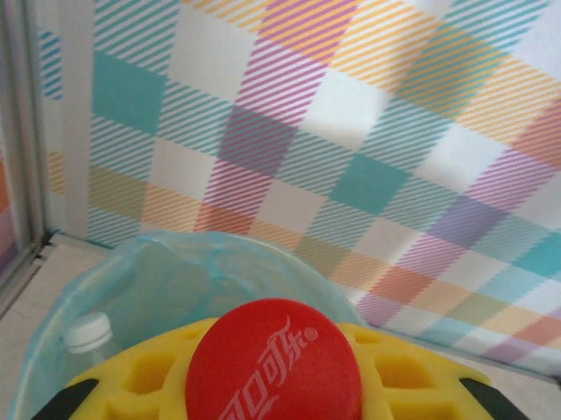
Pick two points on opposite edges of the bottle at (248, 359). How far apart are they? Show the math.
Actual size ≈ 3.0 cm
Opposite edges: (191, 359), (355, 359)
Size in the image = 355 − 191 = 164 px
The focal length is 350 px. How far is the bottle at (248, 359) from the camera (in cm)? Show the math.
Depth = focal length × actual size / size in the image = 350 × 3.0 / 164 = 6.4 cm
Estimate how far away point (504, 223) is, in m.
0.530
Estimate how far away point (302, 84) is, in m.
0.413
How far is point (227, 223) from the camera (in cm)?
57.3
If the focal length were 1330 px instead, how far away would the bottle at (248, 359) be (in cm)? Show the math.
Depth = focal length × actual size / size in the image = 1330 × 3.0 / 164 = 24.3 cm
